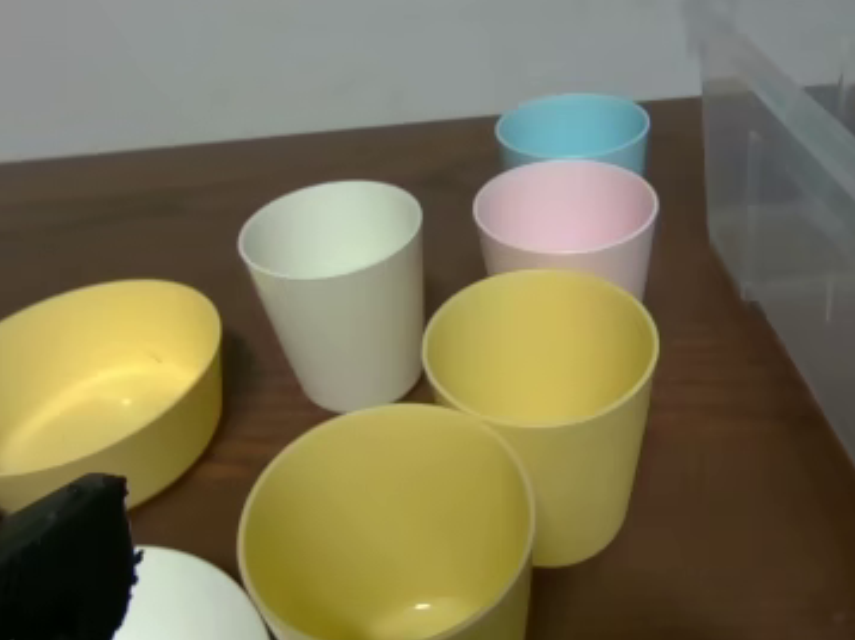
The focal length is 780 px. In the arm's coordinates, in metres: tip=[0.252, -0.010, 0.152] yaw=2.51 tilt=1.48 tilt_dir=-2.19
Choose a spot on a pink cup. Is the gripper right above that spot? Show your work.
Pink cup: at (567, 211)
Going straight down, the gripper lands: below the picture
Offset right in the picture: about 0.030 m
Offset up in the picture: about 0.246 m
Picture right, in the arm's axes = (cos(yaw), sin(yaw)) = (cos(2.51), sin(2.51)) = (-0.807, 0.590)
Picture up, in the arm's axes = (-sin(yaw), cos(yaw)) = (-0.590, -0.807)
Move = offset right * picture right + offset up * picture up = 0.030 * (-0.807, 0.590) + 0.246 * (-0.590, -0.807) = (-0.169, -0.181) m
New position = tip + move = (0.252, -0.010) + (-0.169, -0.181) = (0.083, -0.191) m
Length of the move = sqrt((-0.169)^2 + (-0.181)^2) = 0.248 m
Lined up (within 0.02 m)? 0.248 >= 0.02, so no
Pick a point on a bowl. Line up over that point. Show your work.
Bowl: at (75, 392)
Going straight down, the gripper lands: below the picture
Offset right in the picture: about -0.208 m
Offset up in the picture: about 0.210 m
Picture right, in the arm's axes = (cos(yaw), sin(yaw)) = (cos(2.51), sin(2.51)) = (-0.807, 0.590)
Picture up, in the arm's axes = (-sin(yaw), cos(yaw)) = (-0.590, -0.807)
Move = offset right * picture right + offset up * picture up = -0.208 * (-0.807, 0.590) + 0.210 * (-0.590, -0.807) = (0.044, -0.292) m
New position = tip + move = (0.252, -0.010) + (0.044, -0.292) = (0.296, -0.302) m
Length of the move = sqrt(0.044^2 + (-0.292)^2) = 0.295 m
Lined up to begin with (within 0.02 m)? 0.295 >= 0.02, so no
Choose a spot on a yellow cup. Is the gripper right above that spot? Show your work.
Yellow cup: at (540, 345)
Going straight down, the gripper lands: below the picture
Offset right in the picture: about 0.014 m
Offset up in the picture: about 0.166 m
Picture right, in the arm's axes = (cos(yaw), sin(yaw)) = (cos(2.51), sin(2.51)) = (-0.807, 0.590)
Picture up, in the arm's axes = (-sin(yaw), cos(yaw)) = (-0.590, -0.807)
Move = offset right * picture right + offset up * picture up = 0.014 * (-0.807, 0.590) + 0.166 * (-0.590, -0.807) = (-0.109, -0.126) m
New position = tip + move = (0.252, -0.010) + (-0.109, -0.126) = (0.143, -0.136) m
Length of the move = sqrt((-0.109)^2 + (-0.126)^2) = 0.167 m
Lined up (within 0.02 m)? 0.167 >= 0.02, so no
